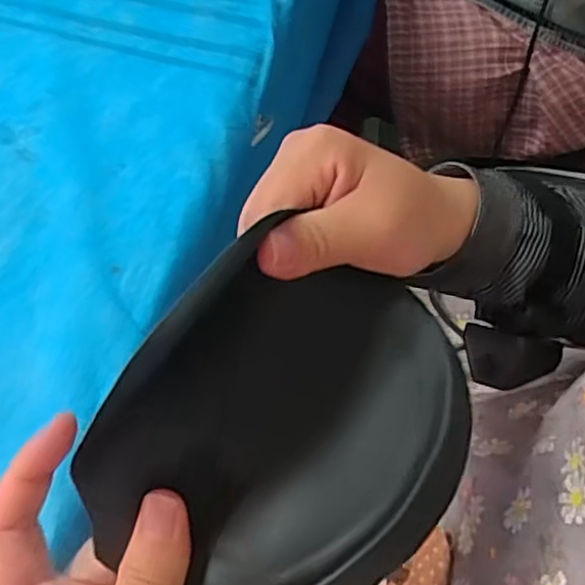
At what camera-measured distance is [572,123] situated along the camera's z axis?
731 mm

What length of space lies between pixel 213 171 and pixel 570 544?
0.287 metres

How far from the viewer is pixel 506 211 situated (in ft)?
1.025

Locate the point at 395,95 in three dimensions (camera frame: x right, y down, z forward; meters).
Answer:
(0.121, -0.239, 0.734)

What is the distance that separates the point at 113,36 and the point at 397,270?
332 millimetres

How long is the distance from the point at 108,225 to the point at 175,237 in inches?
1.69

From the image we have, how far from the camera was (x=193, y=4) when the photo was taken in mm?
489

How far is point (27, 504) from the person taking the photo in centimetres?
24.7

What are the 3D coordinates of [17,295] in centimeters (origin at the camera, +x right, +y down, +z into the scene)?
(-16.3, -0.3, 38.6)

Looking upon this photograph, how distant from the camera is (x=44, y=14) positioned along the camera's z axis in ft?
1.560

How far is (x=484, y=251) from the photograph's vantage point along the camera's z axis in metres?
0.314

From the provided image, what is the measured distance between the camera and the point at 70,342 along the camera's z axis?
37.6 cm

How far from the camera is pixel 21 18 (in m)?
0.472

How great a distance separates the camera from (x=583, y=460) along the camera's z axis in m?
0.271

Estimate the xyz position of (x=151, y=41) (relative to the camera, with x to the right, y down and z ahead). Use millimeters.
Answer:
(-111, -198, 471)
